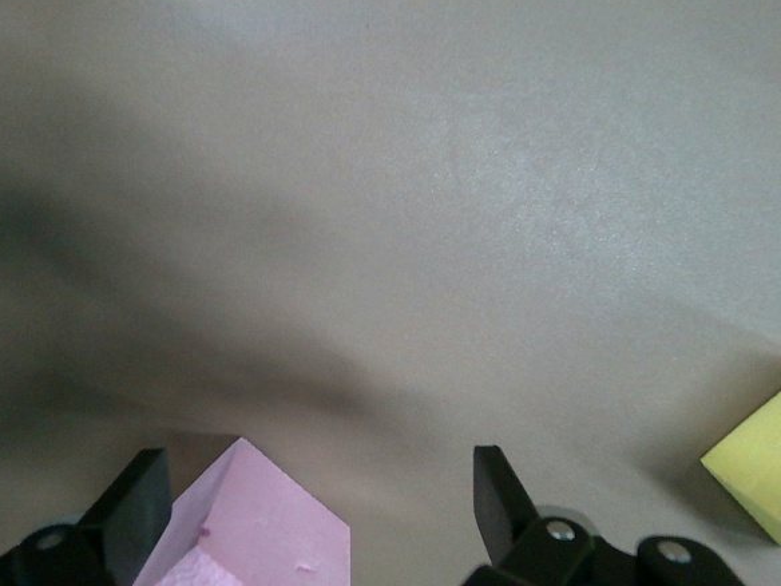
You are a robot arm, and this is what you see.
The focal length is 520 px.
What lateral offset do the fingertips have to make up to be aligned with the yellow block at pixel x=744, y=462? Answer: About 15.6 cm right.
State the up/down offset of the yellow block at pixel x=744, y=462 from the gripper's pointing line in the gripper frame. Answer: Roughly 1.6 cm down.
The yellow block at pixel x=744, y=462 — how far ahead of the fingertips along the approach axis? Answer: It's 2.5 cm.
